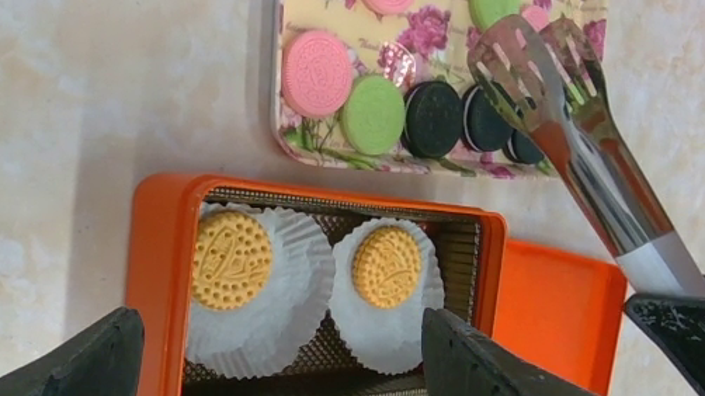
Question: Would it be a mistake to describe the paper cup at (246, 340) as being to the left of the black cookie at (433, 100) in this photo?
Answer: no

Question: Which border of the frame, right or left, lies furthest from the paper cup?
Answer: right

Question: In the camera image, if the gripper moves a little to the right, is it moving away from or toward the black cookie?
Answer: toward

